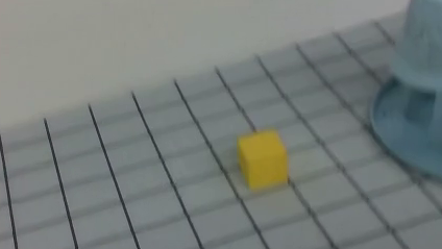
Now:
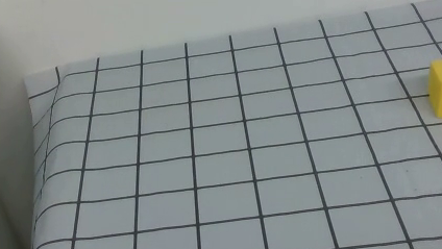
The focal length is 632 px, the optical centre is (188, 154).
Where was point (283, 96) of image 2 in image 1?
[105, 184]
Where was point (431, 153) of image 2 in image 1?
[249, 230]
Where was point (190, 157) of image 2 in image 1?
out of view
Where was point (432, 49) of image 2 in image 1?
[238, 115]
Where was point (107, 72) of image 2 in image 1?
out of view
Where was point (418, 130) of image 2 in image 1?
[235, 207]
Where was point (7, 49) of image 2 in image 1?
out of view
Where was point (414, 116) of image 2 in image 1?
[230, 191]
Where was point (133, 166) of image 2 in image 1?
out of view
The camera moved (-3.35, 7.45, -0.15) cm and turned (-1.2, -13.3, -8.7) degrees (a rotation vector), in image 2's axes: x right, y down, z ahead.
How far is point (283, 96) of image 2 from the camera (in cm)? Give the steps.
Same point in image 1: (105, 184)
Lens distortion: small
With the camera's turn undone = (105, 184) rotated by (1.2, 13.3, 8.7) degrees = (249, 169)
Parallax in y = 169 - 96 = 73 px
Pixels from centre = 169 - 154 = 15 px
Depth = (focal length · move down - pixels from centre · move ahead) / parallax = (632 · 7.45 - 15 · (-0.15)) / 73 = (4708.4 - (-2.25)) / 73 = 4710.65 / 73 = 64.5 cm
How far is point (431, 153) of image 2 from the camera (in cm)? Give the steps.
Same point in image 1: (249, 230)
Lens distortion: small
With the camera's turn undone = (249, 230) rotated by (1.2, 13.3, 8.7) degrees = (390, 240)
Parallax in y = 240 - 153 = 87 px
Pixels from centre = 240 - 154 = 86 px
Depth = (focal length · move down - pixels from centre · move ahead) / parallax = (632 · 7.45 - 86 · (-0.15)) / 87 = (4708.4 - (-12.9)) / 87 = 4721.3 / 87 = 54.3 cm
